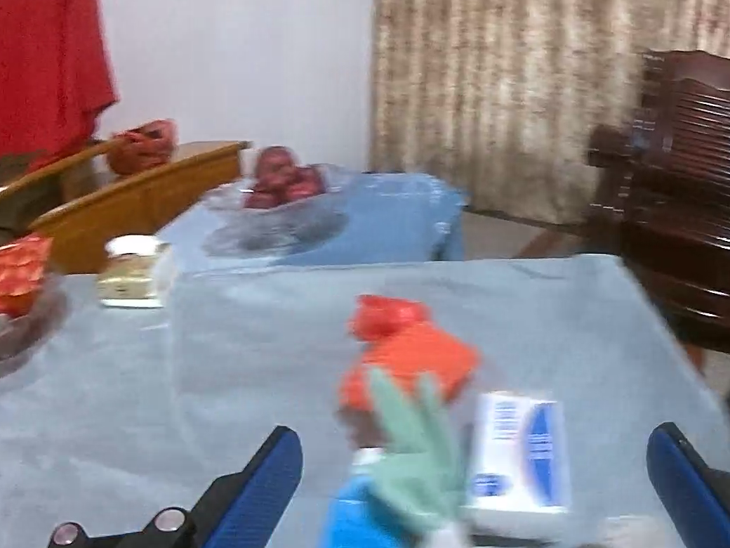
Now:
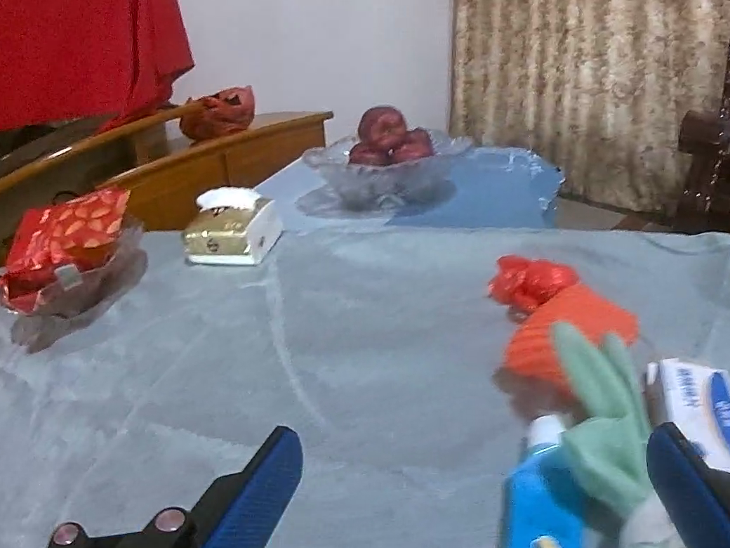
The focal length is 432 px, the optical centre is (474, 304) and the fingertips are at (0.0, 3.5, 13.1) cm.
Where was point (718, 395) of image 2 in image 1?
[537, 428]
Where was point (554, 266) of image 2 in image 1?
[406, 304]
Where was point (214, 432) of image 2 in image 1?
[118, 464]
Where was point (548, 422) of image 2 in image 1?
[369, 454]
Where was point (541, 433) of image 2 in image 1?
[362, 463]
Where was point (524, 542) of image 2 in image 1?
out of view
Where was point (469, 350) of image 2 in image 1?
[325, 385]
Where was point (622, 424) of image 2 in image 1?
[423, 458]
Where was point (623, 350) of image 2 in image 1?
[432, 389]
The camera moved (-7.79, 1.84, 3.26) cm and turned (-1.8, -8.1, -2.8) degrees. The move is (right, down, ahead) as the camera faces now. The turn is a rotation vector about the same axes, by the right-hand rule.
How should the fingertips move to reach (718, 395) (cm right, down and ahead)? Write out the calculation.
In image 1: (537, 428)
Lens distortion: too large to triangulate
Depth ~ 23.8 cm
Right of the camera ~ 15.5 cm
Down from the camera ~ 5.8 cm
From the fingertips = (right, down, depth) - fingertips = (15.5, 5.8, 23.8) - (0.0, 3.5, 13.1) = (15.5, 2.3, 10.7) cm
Would the fingertips close on that exact spot? no
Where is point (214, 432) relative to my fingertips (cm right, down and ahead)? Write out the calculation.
In image 1: (118, 464)
Lens distortion: too large to triangulate
Depth ~ 25.7 cm
Right of the camera ~ -18.5 cm
Down from the camera ~ 9.1 cm
From the fingertips = (right, down, depth) - fingertips = (-18.5, 9.1, 25.7) - (0.0, 3.5, 13.1) = (-18.5, 5.6, 12.6) cm
Would the fingertips close on that exact spot? no
